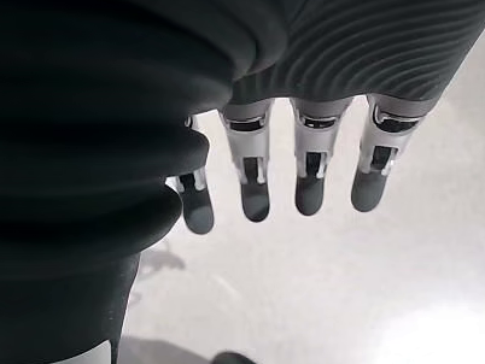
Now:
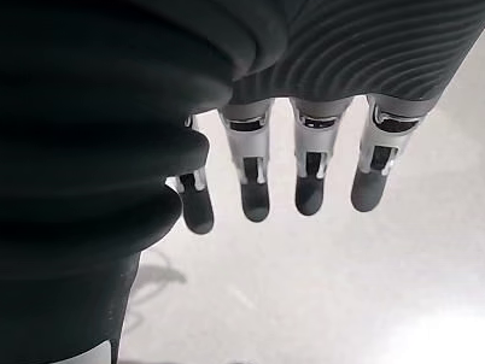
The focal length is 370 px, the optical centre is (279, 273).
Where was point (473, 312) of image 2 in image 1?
[470, 309]
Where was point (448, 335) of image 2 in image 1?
[443, 331]
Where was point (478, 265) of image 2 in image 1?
[477, 262]
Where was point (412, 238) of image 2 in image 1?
[412, 230]
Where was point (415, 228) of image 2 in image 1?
[416, 221]
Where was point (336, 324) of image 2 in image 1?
[330, 315]
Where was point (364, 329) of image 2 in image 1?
[359, 321]
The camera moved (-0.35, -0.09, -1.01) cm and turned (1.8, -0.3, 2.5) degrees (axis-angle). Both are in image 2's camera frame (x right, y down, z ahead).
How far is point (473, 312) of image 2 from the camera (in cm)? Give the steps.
In image 1: (470, 309)
Lens distortion: small
With the camera's turn undone = (470, 309) rotated by (-1.8, 0.3, -2.5) degrees = (475, 312)
Shift in x = 475 − 473 = 2 px, too small to triangulate
Estimated depth ≈ 54.5 cm
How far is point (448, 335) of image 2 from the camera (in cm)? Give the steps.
In image 1: (443, 331)
Lens distortion: small
With the camera's turn undone = (443, 331) rotated by (-1.8, 0.3, -2.5) degrees = (449, 336)
Shift in x = 449 − 448 = 1 px, too small to triangulate
Estimated depth ≈ 54.0 cm
